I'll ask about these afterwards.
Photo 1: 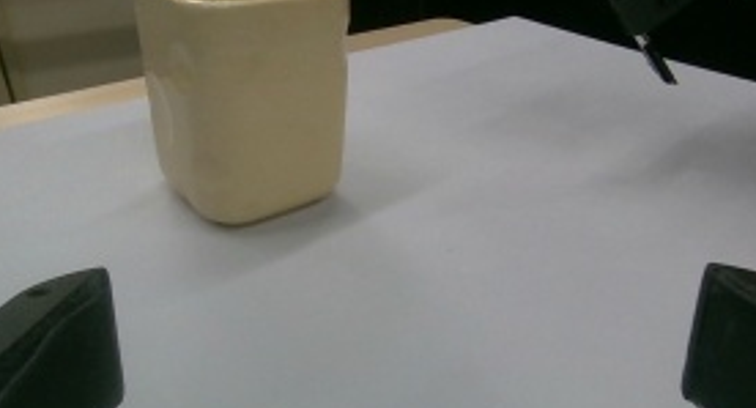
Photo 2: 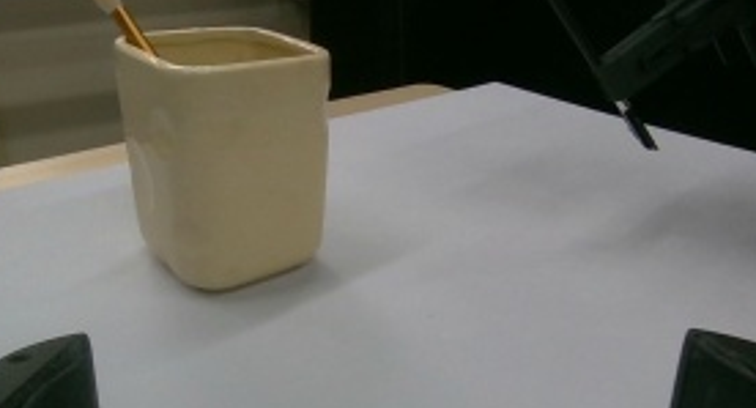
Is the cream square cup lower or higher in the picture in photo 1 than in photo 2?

higher

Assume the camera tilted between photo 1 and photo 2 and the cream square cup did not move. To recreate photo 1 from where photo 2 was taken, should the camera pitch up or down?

down

